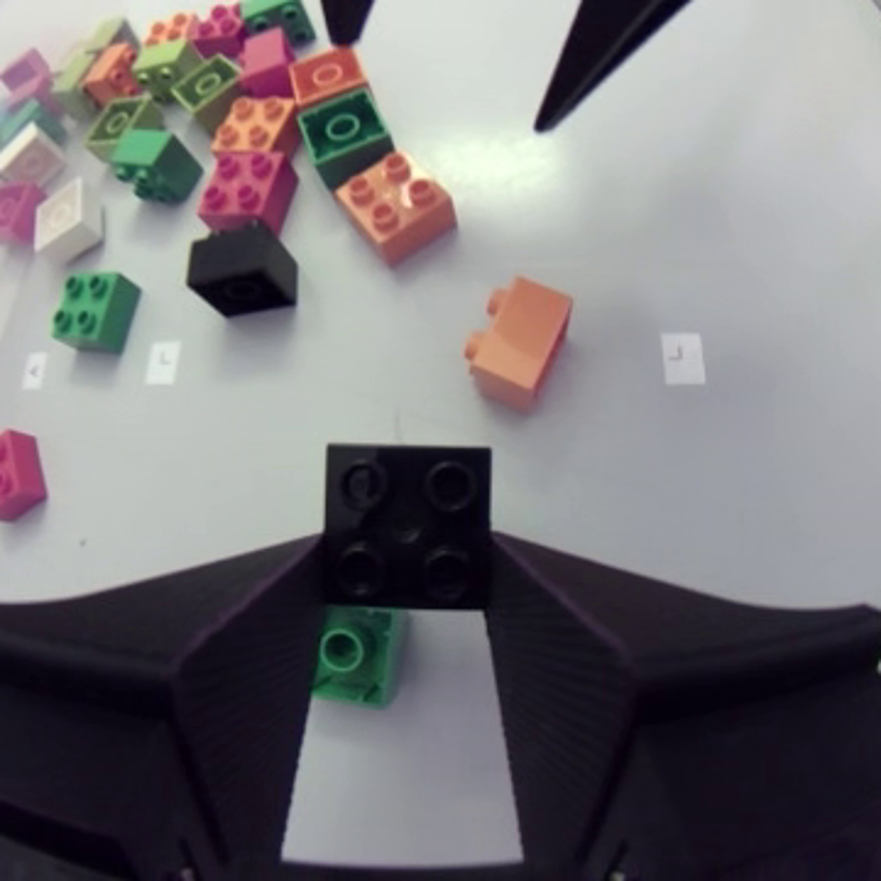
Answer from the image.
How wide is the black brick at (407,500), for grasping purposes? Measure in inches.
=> 1.2 in
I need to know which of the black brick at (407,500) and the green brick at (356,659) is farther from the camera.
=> The green brick
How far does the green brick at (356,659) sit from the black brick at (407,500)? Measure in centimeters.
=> 7.4 cm
